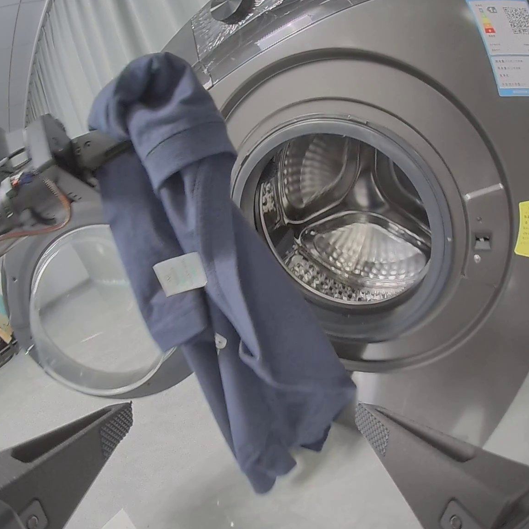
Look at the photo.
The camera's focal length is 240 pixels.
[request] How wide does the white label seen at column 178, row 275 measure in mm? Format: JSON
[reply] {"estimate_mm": 28}
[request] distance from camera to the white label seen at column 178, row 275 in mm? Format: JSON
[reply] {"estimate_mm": 182}
